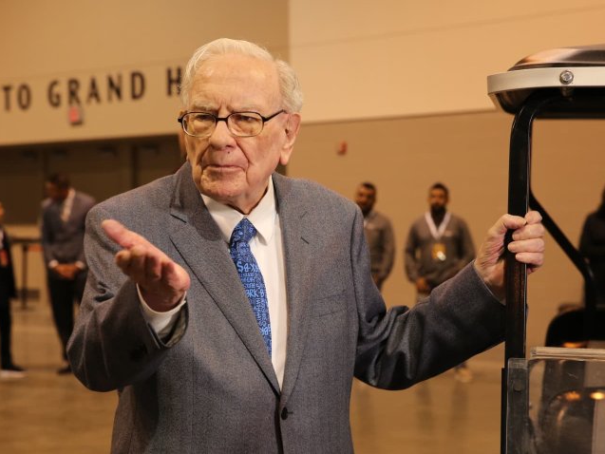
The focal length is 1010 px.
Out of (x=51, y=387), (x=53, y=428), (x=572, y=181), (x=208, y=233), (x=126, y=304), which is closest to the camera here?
(x=126, y=304)

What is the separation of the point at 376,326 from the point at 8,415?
5.75 metres

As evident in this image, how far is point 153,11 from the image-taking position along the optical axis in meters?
14.1

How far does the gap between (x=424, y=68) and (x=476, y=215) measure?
1.76m

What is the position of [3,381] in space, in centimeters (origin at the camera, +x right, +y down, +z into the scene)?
(-278, 143, 929)

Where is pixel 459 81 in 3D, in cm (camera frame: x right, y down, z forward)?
(172, -160, 1119)

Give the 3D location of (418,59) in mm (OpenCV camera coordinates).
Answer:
(1312, -1900, 11510)

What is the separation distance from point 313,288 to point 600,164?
8589 millimetres

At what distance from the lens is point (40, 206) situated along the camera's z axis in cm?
1658

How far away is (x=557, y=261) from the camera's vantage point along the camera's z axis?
34.9 feet

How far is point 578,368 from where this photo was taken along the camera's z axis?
227 centimetres

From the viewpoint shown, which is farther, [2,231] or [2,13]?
[2,13]

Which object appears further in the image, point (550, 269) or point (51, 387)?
point (550, 269)

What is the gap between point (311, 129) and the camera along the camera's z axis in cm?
1247

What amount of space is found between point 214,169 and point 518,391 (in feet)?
2.82

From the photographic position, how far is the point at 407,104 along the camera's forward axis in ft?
38.2

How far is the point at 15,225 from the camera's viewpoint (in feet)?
55.4

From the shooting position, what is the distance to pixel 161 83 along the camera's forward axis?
14.0 metres

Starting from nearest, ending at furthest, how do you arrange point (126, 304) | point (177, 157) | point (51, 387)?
point (126, 304) → point (51, 387) → point (177, 157)

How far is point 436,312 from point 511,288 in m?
0.27

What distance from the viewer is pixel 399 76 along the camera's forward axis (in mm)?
11690

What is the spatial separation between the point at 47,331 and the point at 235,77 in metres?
11.3

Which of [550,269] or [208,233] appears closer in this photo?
[208,233]
